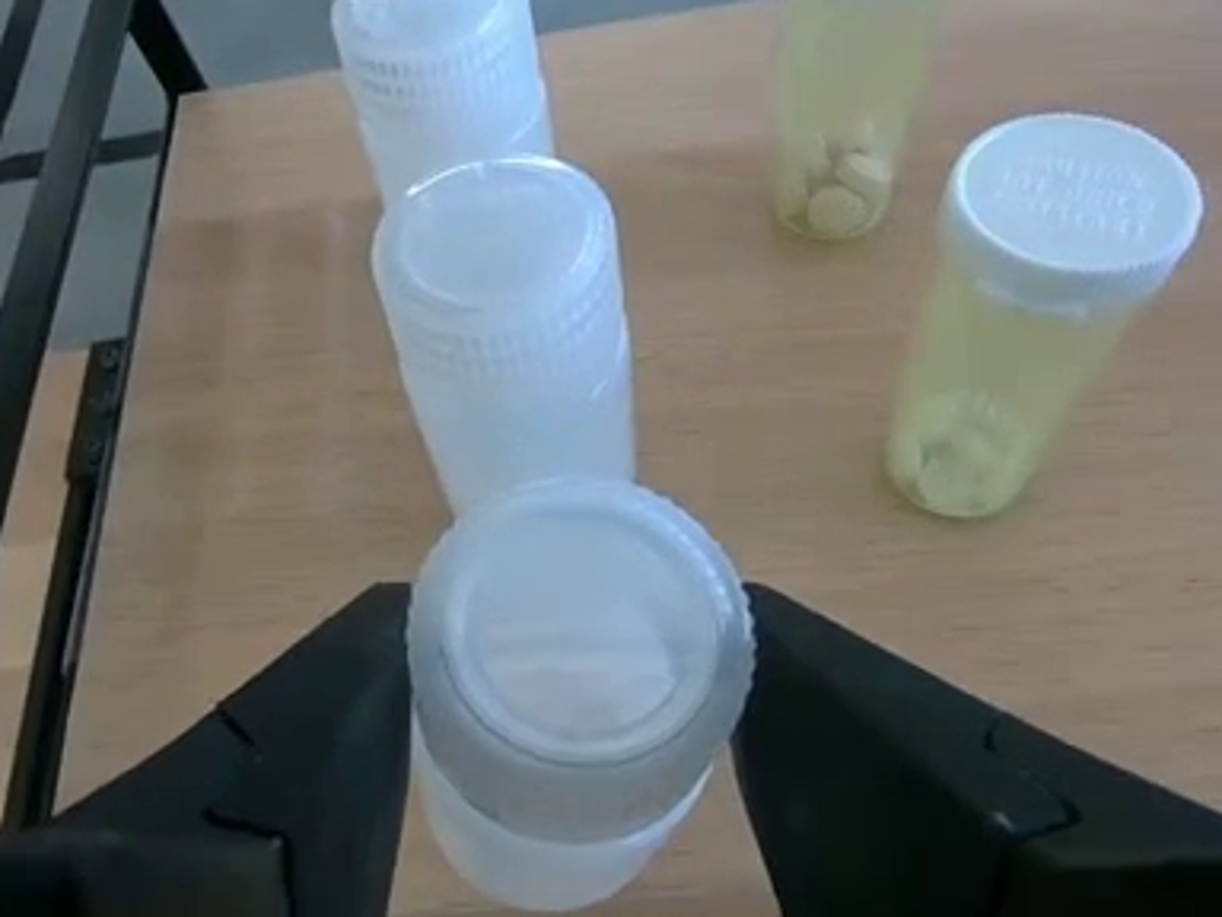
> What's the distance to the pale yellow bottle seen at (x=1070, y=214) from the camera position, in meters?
0.120 m.
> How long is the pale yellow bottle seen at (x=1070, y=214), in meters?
0.062 m.
